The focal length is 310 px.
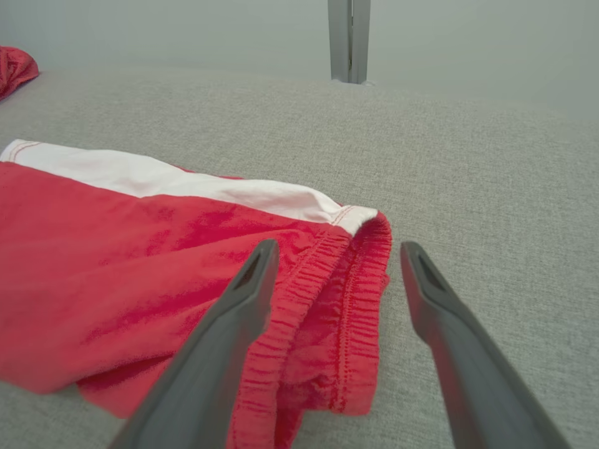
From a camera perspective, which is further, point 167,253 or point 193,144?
point 193,144

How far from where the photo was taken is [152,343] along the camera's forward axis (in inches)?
5.57

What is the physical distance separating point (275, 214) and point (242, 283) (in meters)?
0.094

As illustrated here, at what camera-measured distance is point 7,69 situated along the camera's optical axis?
41.6 cm

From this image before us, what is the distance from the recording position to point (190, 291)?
0.153m

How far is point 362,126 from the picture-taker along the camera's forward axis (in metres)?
0.277

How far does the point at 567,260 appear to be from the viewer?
168 mm

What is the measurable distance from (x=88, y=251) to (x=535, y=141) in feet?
1.129

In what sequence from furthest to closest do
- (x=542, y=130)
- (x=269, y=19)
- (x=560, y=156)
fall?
(x=269, y=19), (x=542, y=130), (x=560, y=156)

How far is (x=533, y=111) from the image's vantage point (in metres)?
0.283

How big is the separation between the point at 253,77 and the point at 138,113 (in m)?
0.139

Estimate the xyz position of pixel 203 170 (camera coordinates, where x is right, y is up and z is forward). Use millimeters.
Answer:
(-76, 43, 253)

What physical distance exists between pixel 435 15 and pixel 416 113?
0.345 meters

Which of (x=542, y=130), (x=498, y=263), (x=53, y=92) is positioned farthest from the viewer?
(x=53, y=92)

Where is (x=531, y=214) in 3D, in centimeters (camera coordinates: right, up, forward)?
(15.6, 0.7, 19.2)

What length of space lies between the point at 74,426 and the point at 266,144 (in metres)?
0.218

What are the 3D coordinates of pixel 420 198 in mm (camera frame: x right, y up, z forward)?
(86, 18, 210)

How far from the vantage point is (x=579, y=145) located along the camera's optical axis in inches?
9.43

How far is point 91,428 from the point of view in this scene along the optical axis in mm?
152

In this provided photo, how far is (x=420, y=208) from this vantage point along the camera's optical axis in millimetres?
204

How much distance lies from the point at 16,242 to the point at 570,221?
14.21 inches

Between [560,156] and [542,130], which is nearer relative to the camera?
[560,156]

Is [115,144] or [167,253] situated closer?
[167,253]
